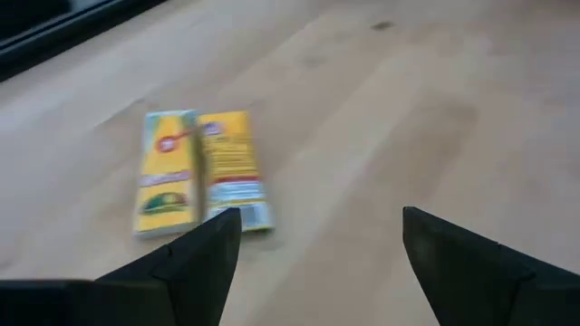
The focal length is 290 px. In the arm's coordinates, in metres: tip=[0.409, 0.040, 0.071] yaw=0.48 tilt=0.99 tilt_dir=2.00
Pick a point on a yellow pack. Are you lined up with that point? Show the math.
Yellow pack: at (166, 214)
Where the gripper would land if lowered vertically: (301, 274)
Error right in the image ≈ -0.078 m
Error up in the image ≈ 0.027 m
Image right, in the arm's axes = (cos(yaw), sin(yaw)) = (cos(0.48), sin(0.48)) = (0.887, 0.462)
Image up, in the arm's axes = (-sin(yaw), cos(yaw)) = (-0.462, 0.887)
Move = error right × image right + error up × image up = -0.078 × (0.887, 0.462) + 0.027 × (-0.462, 0.887) = (-0.082, -0.012) m
Goal = tip + move = (0.409, 0.040) + (-0.082, -0.012) = (0.327, 0.028) m
Distance to move = √((-0.082)² + (-0.012)²) = 0.083 m
Lined up (within 0.02 m)? 0.083 ≥ 0.02, so no
